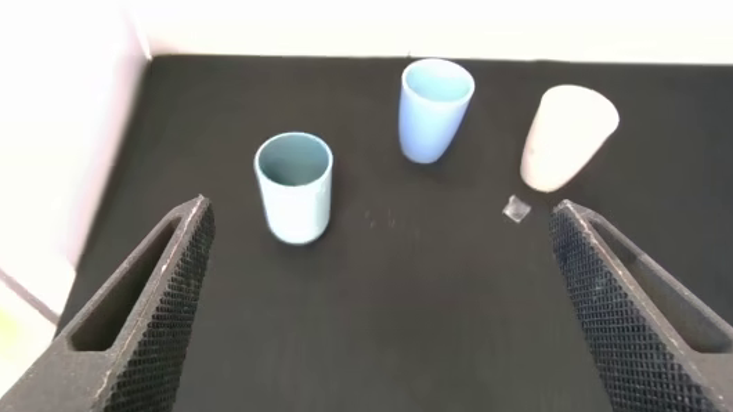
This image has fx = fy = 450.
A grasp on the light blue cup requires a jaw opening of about 7.0 cm.
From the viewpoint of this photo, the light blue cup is 51.1 cm away.
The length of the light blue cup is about 11.5 cm.
